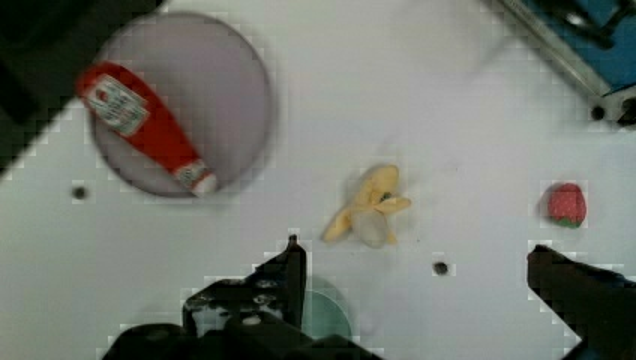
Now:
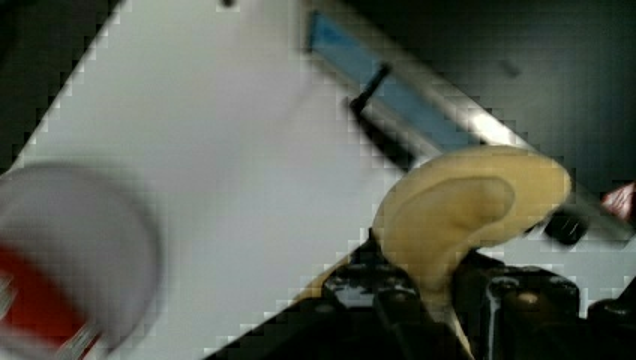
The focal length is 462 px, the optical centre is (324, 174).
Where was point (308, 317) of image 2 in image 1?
on the gripper
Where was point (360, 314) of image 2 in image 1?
on the gripper
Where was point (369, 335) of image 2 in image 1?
on the gripper
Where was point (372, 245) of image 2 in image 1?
on the gripper
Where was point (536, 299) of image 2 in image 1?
on the gripper
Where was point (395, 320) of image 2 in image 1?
on the gripper
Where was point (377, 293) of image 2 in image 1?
on the gripper
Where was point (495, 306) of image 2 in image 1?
on the gripper
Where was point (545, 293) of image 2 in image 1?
on the gripper
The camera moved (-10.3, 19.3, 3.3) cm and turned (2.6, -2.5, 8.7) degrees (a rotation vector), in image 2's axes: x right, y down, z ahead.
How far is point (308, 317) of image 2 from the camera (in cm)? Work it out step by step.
Same point in image 1: it moves with the camera, so can't triangulate
Estimated depth ≈ 10.2 cm
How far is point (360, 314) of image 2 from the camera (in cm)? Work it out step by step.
Same point in image 1: it moves with the camera, so can't triangulate
Estimated depth ≈ 10.6 cm
